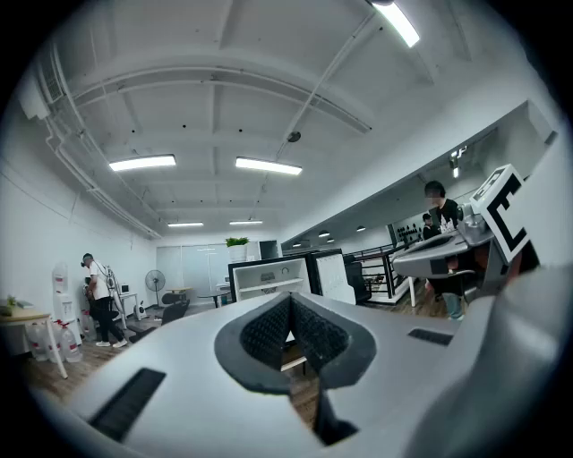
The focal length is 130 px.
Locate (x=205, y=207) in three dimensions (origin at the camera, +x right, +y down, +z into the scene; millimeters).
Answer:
(-3026, -732, 4601)

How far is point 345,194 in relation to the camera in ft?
10.234

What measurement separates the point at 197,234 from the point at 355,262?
591.5 cm

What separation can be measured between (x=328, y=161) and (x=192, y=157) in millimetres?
3413

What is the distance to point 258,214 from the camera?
247.01 inches

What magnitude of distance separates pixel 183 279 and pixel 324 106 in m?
6.656

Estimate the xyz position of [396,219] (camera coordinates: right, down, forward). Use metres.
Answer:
(4.295, -0.272, 4.436)

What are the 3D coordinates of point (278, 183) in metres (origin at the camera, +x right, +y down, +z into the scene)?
(-0.240, -1.385, 4.243)

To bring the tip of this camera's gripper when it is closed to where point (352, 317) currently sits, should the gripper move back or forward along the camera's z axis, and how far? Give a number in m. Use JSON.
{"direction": "back", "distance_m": 0.050}

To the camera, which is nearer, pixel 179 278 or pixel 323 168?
pixel 323 168

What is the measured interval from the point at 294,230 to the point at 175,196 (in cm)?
447.4

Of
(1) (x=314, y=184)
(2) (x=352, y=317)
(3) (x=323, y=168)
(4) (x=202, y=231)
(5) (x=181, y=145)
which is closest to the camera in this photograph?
(2) (x=352, y=317)

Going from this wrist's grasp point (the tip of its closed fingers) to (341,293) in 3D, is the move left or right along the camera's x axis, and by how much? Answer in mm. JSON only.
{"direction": "right", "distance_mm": 351}

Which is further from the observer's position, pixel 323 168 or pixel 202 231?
pixel 202 231

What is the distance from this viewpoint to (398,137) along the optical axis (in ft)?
5.727

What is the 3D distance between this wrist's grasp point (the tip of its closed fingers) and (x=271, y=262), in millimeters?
578

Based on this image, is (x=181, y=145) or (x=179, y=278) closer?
(x=181, y=145)

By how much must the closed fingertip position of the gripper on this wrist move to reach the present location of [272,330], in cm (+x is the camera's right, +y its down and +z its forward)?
(-1.7, 1.6, -3.4)

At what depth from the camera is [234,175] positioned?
137.93 inches

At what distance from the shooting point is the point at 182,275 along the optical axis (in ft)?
14.160

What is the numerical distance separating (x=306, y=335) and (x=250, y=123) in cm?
295.3

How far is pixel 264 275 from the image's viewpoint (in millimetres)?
830

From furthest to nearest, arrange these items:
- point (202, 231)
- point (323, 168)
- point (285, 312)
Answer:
point (202, 231), point (323, 168), point (285, 312)

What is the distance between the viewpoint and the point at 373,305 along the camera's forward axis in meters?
2.178

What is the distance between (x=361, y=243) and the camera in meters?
5.685

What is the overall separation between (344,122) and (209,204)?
4926 mm

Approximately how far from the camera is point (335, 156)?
10.374ft
